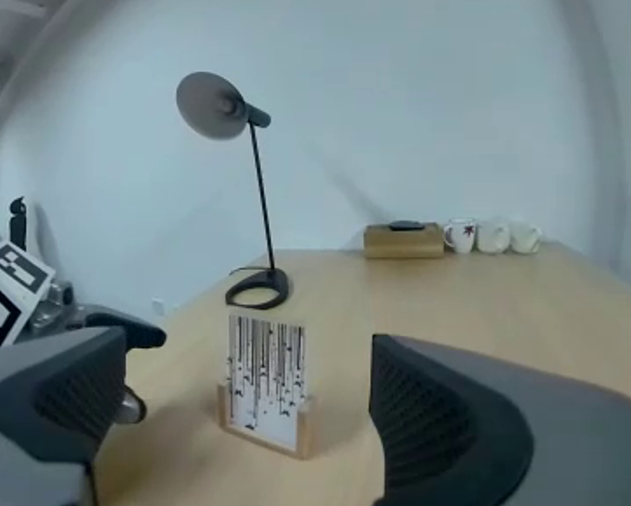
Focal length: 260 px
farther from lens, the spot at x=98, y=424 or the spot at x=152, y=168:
spot at x=152, y=168
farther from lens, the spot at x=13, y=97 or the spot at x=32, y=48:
spot at x=13, y=97
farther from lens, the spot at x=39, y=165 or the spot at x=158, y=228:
spot at x=39, y=165
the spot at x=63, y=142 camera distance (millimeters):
1281
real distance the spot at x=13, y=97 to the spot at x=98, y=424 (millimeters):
3988
